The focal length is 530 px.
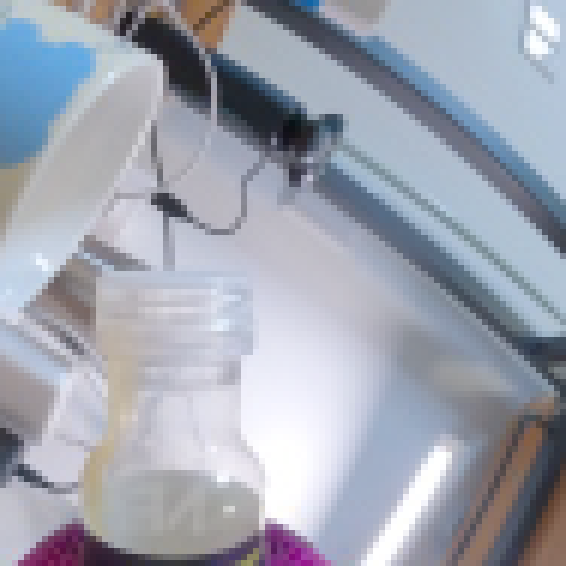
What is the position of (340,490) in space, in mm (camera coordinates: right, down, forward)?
(63, 199, 485)

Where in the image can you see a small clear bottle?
[183,526]

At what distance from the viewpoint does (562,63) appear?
29.10 inches

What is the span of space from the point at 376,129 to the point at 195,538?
0.549 meters

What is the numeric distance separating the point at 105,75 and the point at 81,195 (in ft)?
0.237

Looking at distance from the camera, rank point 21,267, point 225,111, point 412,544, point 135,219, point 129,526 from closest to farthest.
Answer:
1. point 129,526
2. point 21,267
3. point 225,111
4. point 135,219
5. point 412,544

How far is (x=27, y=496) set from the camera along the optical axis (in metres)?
0.392

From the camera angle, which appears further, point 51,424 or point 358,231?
point 358,231

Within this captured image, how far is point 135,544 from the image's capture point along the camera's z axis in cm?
9.2

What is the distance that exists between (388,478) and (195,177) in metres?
0.354

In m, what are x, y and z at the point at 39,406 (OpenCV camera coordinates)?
(-0.153, 0.079, 0.302)

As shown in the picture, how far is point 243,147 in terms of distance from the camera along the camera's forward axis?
508 millimetres

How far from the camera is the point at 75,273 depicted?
30.0 cm

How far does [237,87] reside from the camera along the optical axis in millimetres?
302

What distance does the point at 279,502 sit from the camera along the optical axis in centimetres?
46.3

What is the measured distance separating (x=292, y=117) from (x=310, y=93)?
0.278m

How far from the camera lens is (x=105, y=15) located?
0.256 m

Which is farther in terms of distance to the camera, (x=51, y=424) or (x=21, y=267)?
(x=51, y=424)
